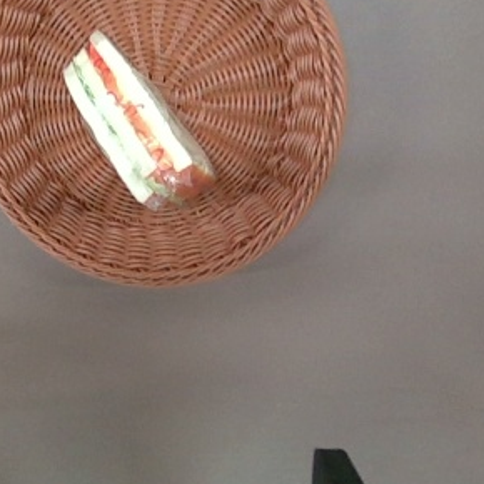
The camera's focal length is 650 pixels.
**Question:** When sorting by increasing size, is it an error if the sandwich comes later than the basket near (271, 40)?
**Answer:** yes

**Question:** If the sandwich were nudged away from the picture's centre line, which way would it travel, left or right?
**Answer:** left

**Question:** Is the sandwich neither left of the centre nor in the exact middle of the photo?
**Answer:** no

**Question:** If a short strip of tape had to go all the way around its width, which is it more likely to reach around, the sandwich or the basket near (271, 40)?
**Answer:** the sandwich

